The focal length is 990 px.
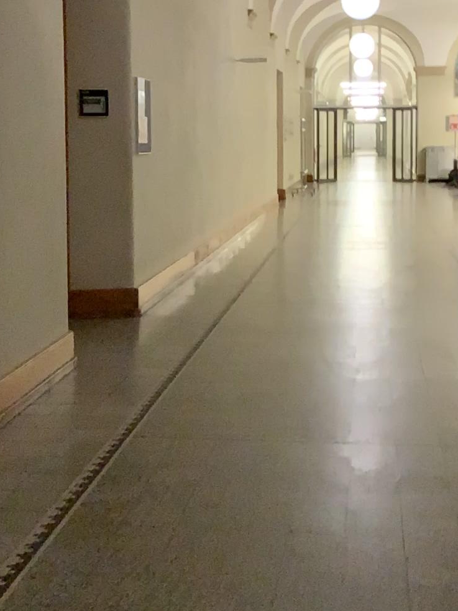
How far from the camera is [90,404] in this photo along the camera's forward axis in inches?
199

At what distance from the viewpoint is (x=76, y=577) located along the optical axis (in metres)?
3.20

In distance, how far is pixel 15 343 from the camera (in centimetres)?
507

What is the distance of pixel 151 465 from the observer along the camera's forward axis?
165 inches

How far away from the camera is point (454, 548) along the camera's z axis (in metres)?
3.36

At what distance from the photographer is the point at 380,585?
3105 millimetres

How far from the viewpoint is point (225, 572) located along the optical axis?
10.6 feet

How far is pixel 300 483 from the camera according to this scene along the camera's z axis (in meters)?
3.96
